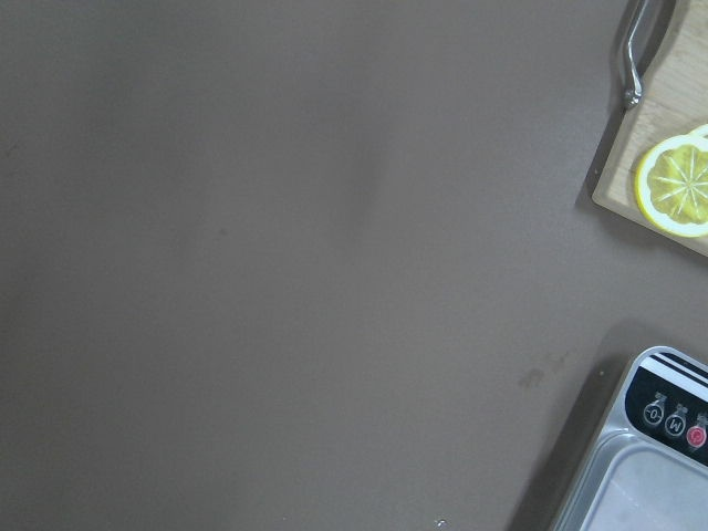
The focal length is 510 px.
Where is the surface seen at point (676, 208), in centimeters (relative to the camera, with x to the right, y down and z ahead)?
(18.4, -3.4, 29.4)

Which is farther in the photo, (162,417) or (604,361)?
(604,361)

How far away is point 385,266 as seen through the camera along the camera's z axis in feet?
0.987

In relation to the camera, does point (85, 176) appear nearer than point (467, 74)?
Yes

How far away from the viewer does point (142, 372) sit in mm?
287

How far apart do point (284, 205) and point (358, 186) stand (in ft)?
0.146

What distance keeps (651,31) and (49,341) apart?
40.1 cm

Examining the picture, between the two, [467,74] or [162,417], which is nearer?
[162,417]

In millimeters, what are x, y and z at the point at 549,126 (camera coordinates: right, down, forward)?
(118, -86, 312)

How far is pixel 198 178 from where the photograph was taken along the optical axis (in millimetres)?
293

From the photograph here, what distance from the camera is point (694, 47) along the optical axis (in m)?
0.305

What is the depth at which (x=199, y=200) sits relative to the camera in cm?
29.2

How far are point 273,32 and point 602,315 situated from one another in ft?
0.846

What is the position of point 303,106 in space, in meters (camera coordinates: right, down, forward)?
(-0.030, -0.094, 0.299)

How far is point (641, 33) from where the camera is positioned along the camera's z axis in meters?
0.318

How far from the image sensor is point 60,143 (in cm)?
28.7

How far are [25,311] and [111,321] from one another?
4.6 centimetres

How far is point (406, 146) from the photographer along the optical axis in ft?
0.998

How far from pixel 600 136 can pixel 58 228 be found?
0.322 metres

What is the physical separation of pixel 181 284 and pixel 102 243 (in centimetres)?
4.9

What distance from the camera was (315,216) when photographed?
0.978 feet
